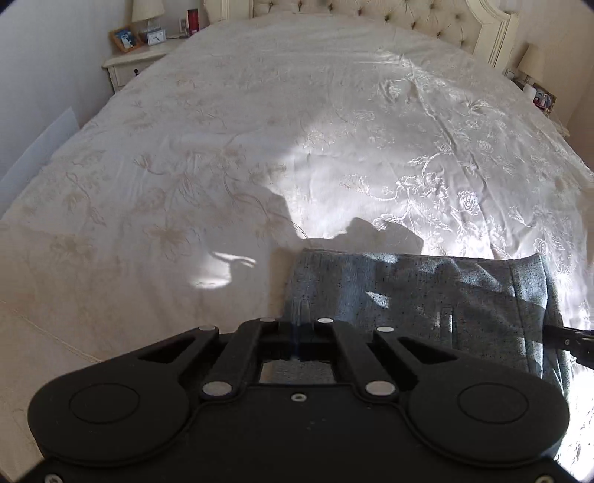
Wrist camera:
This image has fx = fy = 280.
1. 0.7 m: is point (413, 72) farther than that from the camera?
Yes.
2. Say which is nearer to the lens: point (78, 366) or point (456, 69). Use a full sentence.
Comparing how far point (78, 366) and point (456, 69) are from the camera, the nearer is point (78, 366).
3. Need depth of point (68, 303) from the camera. Use a full sentence.
The camera depth at point (68, 303) is 0.257 m.
4. Find the distance between point (470, 34) and the camera. Use a full sentence.
Looking through the camera, point (470, 34) is about 1.057 m away.
5. How far back from the lens is point (451, 26)? Use a full sentence.
The range from the camera to point (451, 26) is 1.058 m.
6. Point (365, 224) — depth? Use a full sentence.
Point (365, 224) appears at a camera distance of 0.388 m.
7. If I drew a straight line from point (78, 366) to point (451, 26), how long would it be? Use a full sentence.
Measured point to point, point (78, 366) and point (451, 26) are 1.965 m apart.
